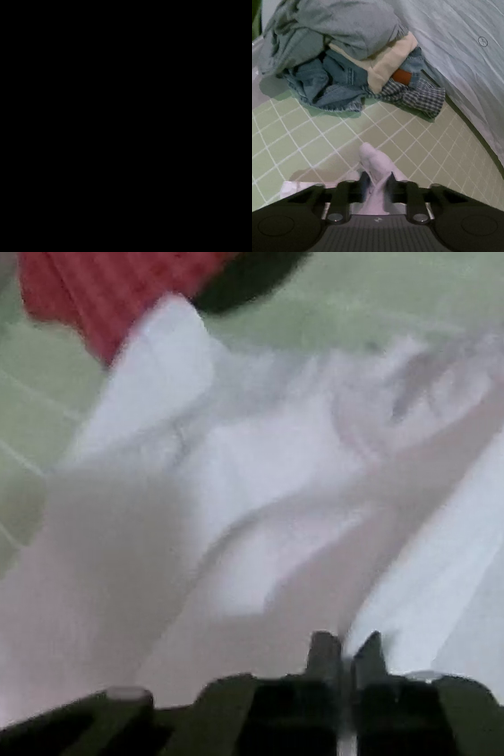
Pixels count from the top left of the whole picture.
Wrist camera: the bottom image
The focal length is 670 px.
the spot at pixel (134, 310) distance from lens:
36.3cm.
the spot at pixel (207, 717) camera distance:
8.5cm.
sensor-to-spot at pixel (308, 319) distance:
32.2cm.
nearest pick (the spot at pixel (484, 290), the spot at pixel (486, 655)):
The spot at pixel (486, 655).
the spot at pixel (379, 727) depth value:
9.1cm.
